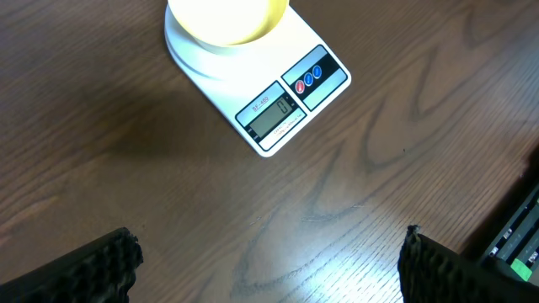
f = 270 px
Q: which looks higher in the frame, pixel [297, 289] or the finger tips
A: The finger tips
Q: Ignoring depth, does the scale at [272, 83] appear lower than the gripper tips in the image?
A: No
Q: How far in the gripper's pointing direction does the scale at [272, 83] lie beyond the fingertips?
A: About 253 millimeters
